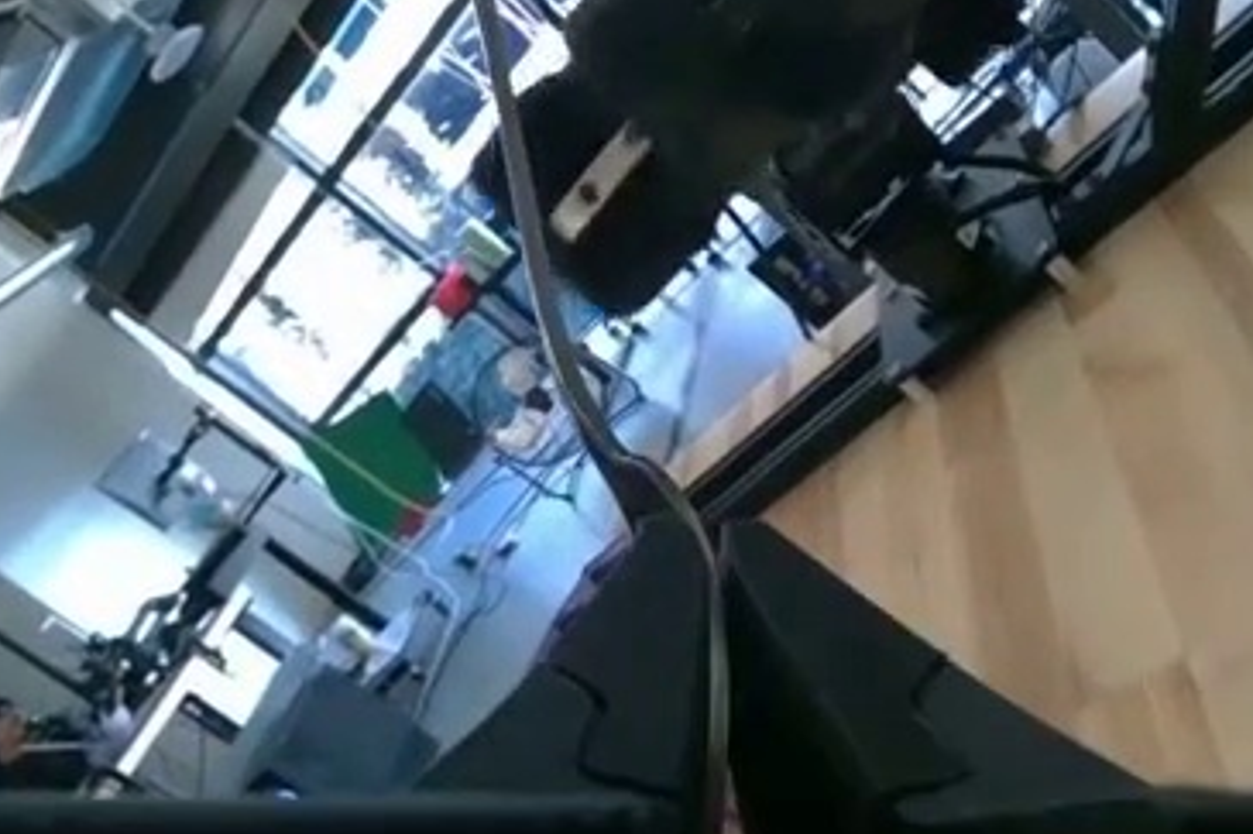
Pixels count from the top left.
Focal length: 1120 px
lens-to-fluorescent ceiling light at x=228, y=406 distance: 208.6 inches
